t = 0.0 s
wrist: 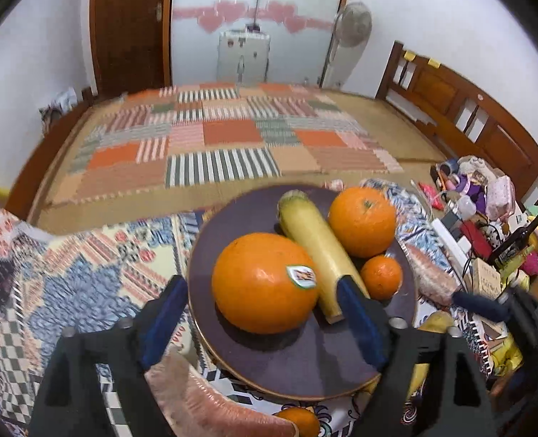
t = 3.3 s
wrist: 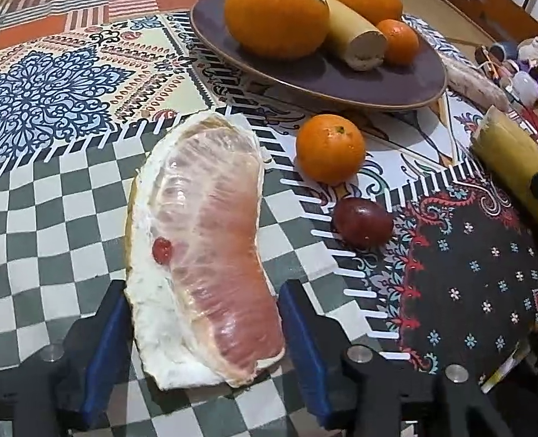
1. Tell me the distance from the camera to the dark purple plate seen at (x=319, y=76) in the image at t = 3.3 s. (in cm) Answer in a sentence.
The dark purple plate seen at (x=319, y=76) in the image at t = 3.3 s is at a depth of 20.4 centimeters.
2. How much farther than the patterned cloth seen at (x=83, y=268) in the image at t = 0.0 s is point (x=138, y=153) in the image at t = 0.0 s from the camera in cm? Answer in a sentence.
Along the optical axis, point (x=138, y=153) in the image at t = 0.0 s lies beyond the patterned cloth seen at (x=83, y=268) in the image at t = 0.0 s by 39.5 centimeters.
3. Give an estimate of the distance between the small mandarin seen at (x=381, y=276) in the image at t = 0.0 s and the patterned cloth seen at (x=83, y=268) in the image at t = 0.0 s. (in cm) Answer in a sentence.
The actual distance between the small mandarin seen at (x=381, y=276) in the image at t = 0.0 s and the patterned cloth seen at (x=83, y=268) in the image at t = 0.0 s is close to 26.8 centimeters.
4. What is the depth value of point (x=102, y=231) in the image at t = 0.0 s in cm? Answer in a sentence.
Point (x=102, y=231) in the image at t = 0.0 s is at a depth of 18.5 centimeters.
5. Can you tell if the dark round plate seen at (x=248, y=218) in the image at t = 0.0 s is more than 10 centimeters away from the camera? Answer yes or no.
yes
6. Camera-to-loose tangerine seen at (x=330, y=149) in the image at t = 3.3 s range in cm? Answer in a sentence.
Measured from the camera, the loose tangerine seen at (x=330, y=149) in the image at t = 3.3 s is 14.9 centimeters away.
